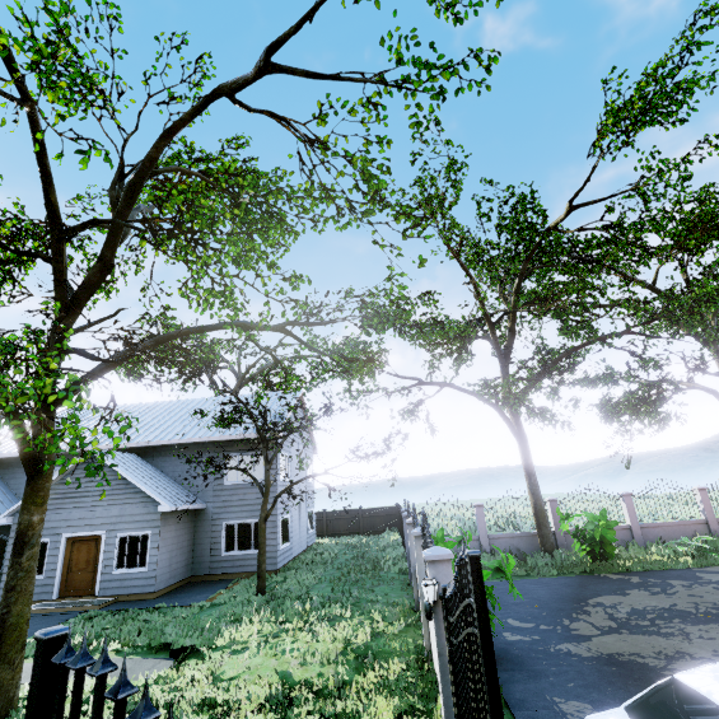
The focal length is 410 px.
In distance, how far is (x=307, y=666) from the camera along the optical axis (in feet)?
27.8

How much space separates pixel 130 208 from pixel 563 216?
14.5 meters

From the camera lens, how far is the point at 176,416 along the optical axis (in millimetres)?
22796

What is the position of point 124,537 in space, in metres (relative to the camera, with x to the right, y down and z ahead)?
(-9.13, 6.89, 16.12)

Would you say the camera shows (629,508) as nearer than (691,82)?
No

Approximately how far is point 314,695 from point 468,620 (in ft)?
17.9

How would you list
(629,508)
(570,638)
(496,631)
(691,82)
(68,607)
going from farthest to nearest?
(629,508) > (68,607) > (691,82) > (496,631) > (570,638)

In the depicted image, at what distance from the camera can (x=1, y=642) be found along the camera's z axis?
7.67 metres

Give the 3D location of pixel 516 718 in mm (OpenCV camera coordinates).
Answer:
(2434, 5564, 6429)

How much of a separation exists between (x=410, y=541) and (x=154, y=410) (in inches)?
724

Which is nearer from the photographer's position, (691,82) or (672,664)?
(672,664)

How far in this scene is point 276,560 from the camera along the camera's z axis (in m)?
18.2

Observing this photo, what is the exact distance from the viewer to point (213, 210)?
7.85m

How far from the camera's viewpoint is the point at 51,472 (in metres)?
8.74

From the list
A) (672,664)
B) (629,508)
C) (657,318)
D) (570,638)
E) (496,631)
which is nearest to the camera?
(672,664)

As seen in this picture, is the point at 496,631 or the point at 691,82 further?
the point at 691,82

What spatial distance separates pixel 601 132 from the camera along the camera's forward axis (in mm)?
12585

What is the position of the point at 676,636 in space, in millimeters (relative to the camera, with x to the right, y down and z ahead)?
(6922, 6045, 8943)

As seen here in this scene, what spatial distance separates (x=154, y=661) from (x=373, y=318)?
9.78 meters

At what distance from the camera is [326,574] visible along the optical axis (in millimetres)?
17407

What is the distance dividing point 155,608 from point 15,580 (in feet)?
23.2

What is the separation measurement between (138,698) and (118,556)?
9.68 metres

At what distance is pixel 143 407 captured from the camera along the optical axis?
986 inches
